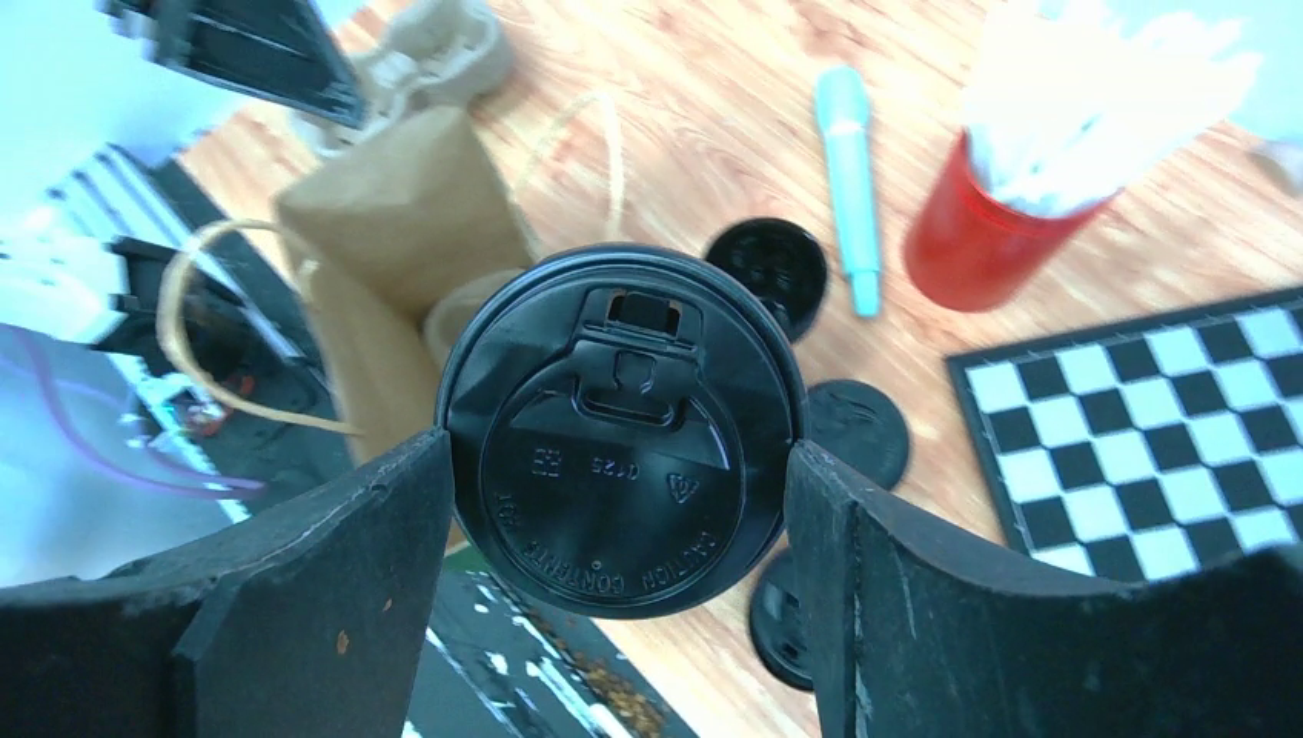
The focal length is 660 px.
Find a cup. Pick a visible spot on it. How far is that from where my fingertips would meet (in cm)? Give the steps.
Where the fingertips would meet: at (618, 445), depth ≈ 14.9 cm
Cup: at (979, 245), depth ≈ 47.0 cm
Forward = object depth − fingertip depth = 47.0 − 14.9 = 32.1 cm
Right of the fingertips ≈ 24.6 cm
Down from the fingertips ≈ -10.4 cm
Distance = √(forward² + right² + down²) = √(32.1² + 24.6² + (-10.4)²) = 41.8 cm
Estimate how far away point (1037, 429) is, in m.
0.51
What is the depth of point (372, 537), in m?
0.10
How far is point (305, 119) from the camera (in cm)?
60.8
